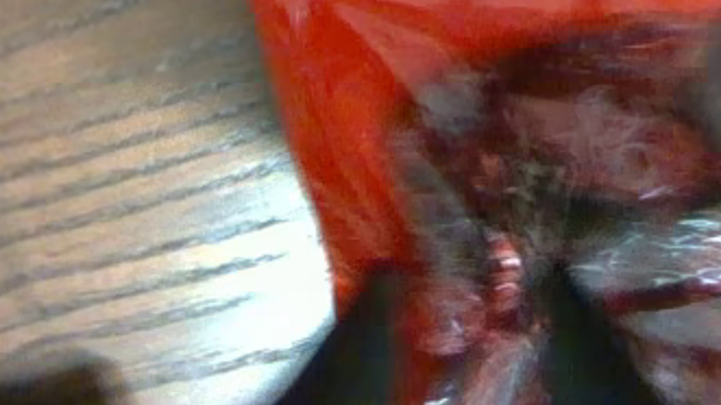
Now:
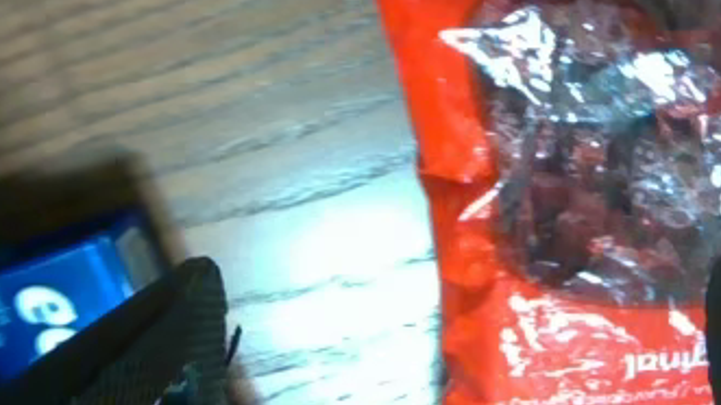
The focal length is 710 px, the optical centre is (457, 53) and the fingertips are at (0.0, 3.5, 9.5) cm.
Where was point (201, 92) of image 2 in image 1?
[197, 284]
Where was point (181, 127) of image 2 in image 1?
[169, 329]
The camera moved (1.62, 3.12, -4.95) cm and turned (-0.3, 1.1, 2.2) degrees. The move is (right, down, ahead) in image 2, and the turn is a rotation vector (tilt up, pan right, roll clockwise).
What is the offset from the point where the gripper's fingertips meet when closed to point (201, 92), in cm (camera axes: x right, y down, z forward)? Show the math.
Match in image 1: (197, 284)
Lens distortion: small
Corrected for the turn = (197, 284) rotated by (0.3, -1.1, -2.2) degrees = (191, 292)
Disparity in y = 292 - 92 = 200 px
Pixels from centre = 292 - 53 = 239 px
Depth = (focal length * move down - pixels from centre * move ahead) / disparity = (710 * 3.12 - 239 * (-4.95)) / 200 = (2215.2 - (-1183.05)) / 200 = 3398.25 / 200 = 17.0 cm
Right of the camera = (x - centre x) * depth / focal length = (201 - 457) * 17.0 / 710 = -6.1 cm
Down from the camera = (y - centre y) * depth / focal length = (92 - 53) * 17.0 / 710 = 0.9 cm
Offset = (right, down, depth) - fingertips = (-6.1, 0.9, 17.0) - (0.0, 3.5, 9.5) = (-6.1, -2.6, 7.5) cm
Between the fingers? no
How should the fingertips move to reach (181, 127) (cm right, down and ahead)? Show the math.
Match in image 1: (169, 329)
Lens distortion: small
Corrected for the turn = (169, 329) rotated by (0.3, -1.1, -2.2) degrees = (164, 338)
Disparity in y = 338 - 127 = 211 px
Pixels from centre = 338 - 53 = 285 px
Depth = (focal length * move down - pixels from centre * move ahead) / disparity = (710 * 3.12 - 285 * (-4.95)) / 211 = (2215.2 - (-1410.75)) / 211 = 3625.95 / 211 = 17.2 cm
Right of the camera = (x - centre x) * depth / focal length = (181 - 457) * 17.2 / 710 = -6.7 cm
Down from the camera = (y - centre y) * depth / focal length = (127 - 53) * 17.2 / 710 = 1.8 cm
Offset = (right, down, depth) - fingertips = (-6.7, 1.8, 17.2) - (0.0, 3.5, 9.5) = (-6.7, -1.7, 7.7) cm
Between the fingers? no
